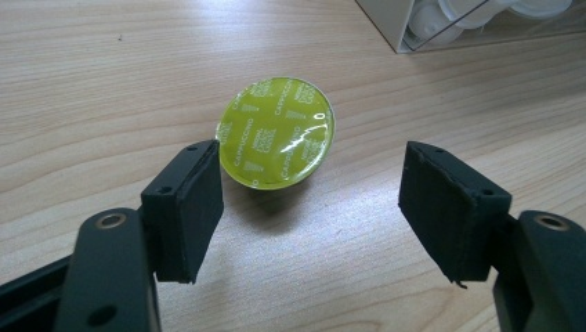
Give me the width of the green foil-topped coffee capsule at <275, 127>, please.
49 millimeters.

